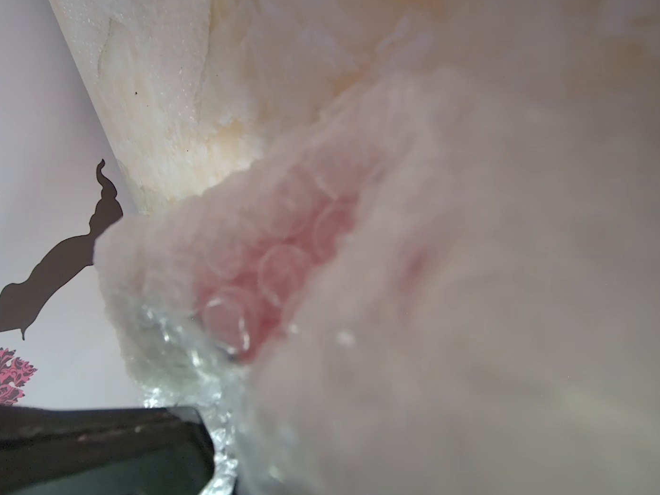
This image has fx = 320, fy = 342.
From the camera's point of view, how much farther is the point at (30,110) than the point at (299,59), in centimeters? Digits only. 26.3
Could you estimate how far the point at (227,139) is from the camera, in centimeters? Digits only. 19.3
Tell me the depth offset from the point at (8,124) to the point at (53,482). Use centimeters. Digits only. -32.0
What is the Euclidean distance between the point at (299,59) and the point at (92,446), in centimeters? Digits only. 13.7
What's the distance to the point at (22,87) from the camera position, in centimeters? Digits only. 38.4
